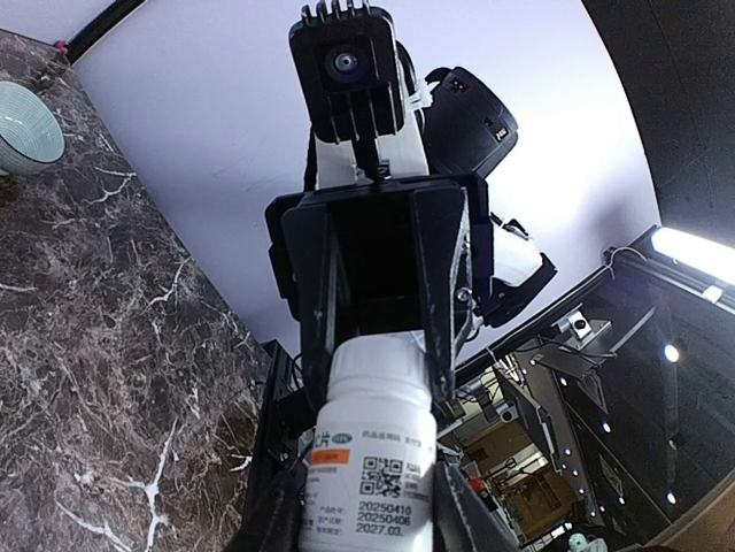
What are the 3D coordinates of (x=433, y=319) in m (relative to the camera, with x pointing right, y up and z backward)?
(0.022, -0.012, -0.111)

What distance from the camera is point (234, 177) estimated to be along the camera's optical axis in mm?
679

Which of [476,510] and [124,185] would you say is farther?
[124,185]

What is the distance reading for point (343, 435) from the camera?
0.086 m

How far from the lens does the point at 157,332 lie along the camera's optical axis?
0.427 metres

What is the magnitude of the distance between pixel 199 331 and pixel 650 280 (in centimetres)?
83.0

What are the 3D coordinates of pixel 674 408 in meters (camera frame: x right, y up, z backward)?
(3.214, -1.327, -2.948)

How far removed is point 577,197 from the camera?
0.742 m

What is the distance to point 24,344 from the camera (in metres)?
0.233

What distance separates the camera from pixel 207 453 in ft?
1.246

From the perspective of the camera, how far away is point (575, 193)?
2.426 feet

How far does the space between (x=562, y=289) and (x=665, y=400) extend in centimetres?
379.8

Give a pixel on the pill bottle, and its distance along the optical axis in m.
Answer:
(369, 449), 0.082 m

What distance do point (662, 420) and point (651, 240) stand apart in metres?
4.047

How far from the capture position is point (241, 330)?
0.658 metres

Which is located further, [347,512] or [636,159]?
[636,159]

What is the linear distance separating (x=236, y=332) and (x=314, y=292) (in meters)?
0.543

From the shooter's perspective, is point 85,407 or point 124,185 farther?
point 124,185
